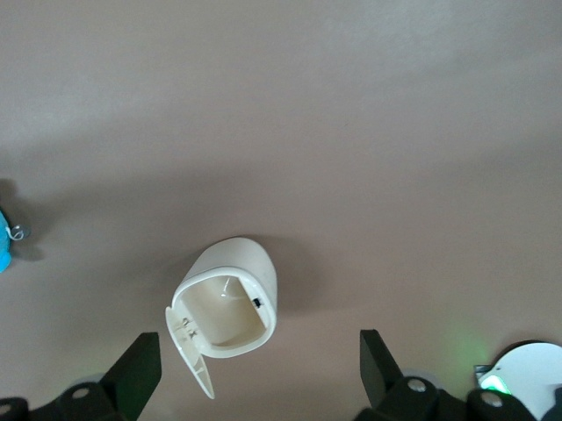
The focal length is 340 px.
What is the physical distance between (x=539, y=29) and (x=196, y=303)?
1.936 feet

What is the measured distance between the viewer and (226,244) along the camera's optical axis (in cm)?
51.7

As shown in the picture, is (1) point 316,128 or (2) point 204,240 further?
(2) point 204,240

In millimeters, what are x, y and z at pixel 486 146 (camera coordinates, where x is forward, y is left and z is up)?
(500, -299, 97)

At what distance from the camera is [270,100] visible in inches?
19.13

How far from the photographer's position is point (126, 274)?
1.906ft

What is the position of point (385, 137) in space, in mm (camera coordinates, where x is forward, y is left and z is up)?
(499, -148, 109)

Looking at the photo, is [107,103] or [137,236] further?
[137,236]

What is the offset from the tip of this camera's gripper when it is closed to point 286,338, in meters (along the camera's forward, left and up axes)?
(0.465, -0.013, -0.180)

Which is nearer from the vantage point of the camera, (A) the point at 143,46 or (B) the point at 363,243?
(A) the point at 143,46

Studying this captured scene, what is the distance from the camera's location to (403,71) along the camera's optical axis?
47.0 centimetres

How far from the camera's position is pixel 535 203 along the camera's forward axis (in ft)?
1.73

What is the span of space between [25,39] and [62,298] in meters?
0.42

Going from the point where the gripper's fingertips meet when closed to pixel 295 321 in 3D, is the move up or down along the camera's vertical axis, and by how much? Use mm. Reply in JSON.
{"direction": "down", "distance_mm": 145}

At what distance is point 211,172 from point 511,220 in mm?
482

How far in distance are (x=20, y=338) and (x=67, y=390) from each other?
0.72 metres

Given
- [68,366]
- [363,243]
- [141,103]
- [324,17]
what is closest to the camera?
[324,17]

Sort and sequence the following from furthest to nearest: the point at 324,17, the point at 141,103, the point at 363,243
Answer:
the point at 363,243 > the point at 141,103 > the point at 324,17

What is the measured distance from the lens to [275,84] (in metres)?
0.48

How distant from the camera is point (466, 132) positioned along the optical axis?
1.623ft

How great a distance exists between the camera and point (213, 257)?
0.47m

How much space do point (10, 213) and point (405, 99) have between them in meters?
0.65

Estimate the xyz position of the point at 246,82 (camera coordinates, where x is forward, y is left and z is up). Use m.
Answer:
(0.479, 0.055, 0.182)

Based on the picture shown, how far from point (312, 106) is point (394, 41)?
0.14m

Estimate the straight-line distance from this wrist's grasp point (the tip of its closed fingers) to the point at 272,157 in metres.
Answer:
0.38

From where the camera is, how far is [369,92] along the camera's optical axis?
0.48m

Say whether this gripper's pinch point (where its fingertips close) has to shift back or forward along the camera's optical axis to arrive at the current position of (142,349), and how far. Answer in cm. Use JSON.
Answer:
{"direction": "back", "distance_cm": 3.2}
